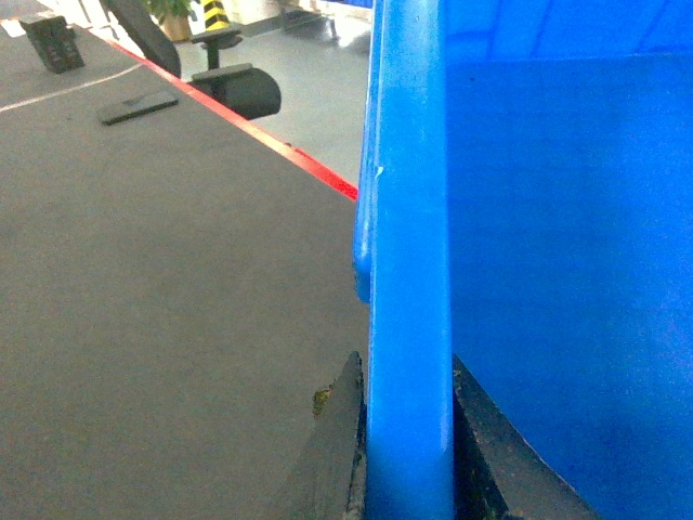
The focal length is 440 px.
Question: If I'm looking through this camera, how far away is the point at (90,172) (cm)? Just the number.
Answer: 83.2

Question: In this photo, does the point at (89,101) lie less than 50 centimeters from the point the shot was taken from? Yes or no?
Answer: No.

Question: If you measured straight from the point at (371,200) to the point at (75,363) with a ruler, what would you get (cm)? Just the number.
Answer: 51.7

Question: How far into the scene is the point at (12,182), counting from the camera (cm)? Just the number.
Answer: 82.6

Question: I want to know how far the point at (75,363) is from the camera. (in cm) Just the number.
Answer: 48.2

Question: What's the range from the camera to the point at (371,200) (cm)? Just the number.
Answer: 8.9

